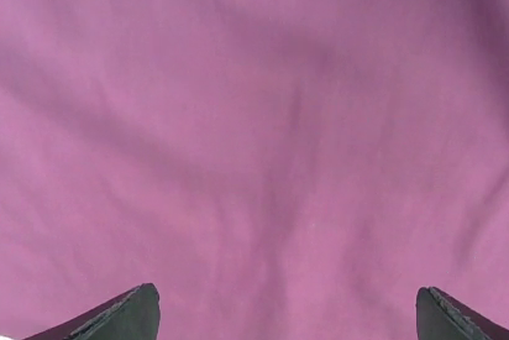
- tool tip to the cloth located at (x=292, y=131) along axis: 5 inches
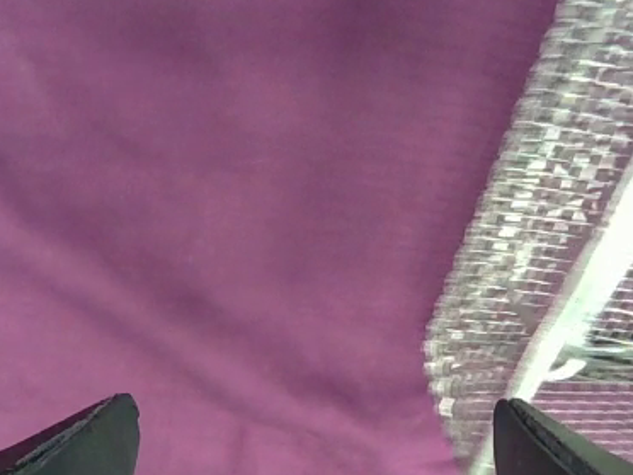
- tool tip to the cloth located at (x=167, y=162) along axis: 3 inches
